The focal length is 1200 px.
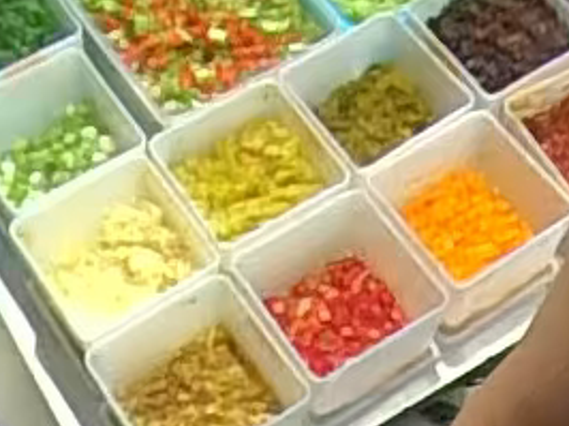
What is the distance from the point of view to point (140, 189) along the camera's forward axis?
34.80 inches

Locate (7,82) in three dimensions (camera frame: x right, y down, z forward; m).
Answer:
(-0.207, -0.098, 0.898)

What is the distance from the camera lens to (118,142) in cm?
93.6

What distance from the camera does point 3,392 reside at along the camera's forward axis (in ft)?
2.714

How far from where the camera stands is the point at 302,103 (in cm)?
90.7

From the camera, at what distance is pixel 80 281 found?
0.889m

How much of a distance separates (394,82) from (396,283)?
0.171 meters

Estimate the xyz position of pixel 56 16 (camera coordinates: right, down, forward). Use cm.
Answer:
(-18.1, -15.7, 95.4)

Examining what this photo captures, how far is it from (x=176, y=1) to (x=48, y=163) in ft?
0.535

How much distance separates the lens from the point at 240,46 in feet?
3.152

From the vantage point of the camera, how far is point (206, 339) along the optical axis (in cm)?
85.4

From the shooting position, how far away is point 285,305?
894mm

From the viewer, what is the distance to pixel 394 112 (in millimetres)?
951

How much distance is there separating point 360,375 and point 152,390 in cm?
14.7

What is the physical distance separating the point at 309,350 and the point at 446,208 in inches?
6.15

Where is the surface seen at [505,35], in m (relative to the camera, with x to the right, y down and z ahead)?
(0.175, -0.140, 0.939)

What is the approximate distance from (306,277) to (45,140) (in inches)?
9.13

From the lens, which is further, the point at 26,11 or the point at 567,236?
the point at 26,11

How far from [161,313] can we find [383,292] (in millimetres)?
177
